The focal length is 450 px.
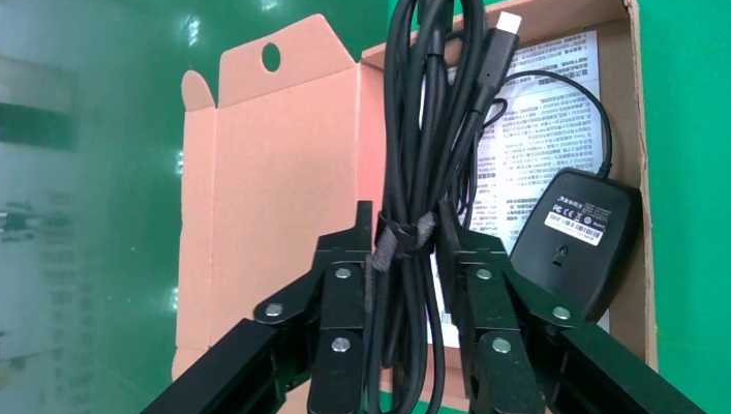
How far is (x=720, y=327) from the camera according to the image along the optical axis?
8.33 inches

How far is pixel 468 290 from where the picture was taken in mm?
114

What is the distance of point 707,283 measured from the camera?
215 mm

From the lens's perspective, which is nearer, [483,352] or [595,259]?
[483,352]

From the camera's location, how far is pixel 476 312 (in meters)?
0.106

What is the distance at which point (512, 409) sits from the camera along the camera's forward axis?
80mm

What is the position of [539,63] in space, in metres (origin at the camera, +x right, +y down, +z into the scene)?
(0.102, -0.084, 0.260)

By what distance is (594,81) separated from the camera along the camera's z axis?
241 mm

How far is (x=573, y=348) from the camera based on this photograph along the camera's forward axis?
97 mm

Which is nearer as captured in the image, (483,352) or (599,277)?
(483,352)

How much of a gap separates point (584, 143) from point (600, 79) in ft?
0.116

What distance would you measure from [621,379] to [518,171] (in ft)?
0.626

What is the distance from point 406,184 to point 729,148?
174 millimetres

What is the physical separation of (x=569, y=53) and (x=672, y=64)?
0.169 feet

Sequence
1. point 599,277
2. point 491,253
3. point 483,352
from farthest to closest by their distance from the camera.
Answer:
1. point 599,277
2. point 491,253
3. point 483,352

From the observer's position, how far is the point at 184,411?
81 millimetres

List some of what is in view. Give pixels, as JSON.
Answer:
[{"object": "data cable", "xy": [437, 110]}]

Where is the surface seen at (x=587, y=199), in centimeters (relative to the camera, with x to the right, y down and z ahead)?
(11.0, -0.4, 21.8)
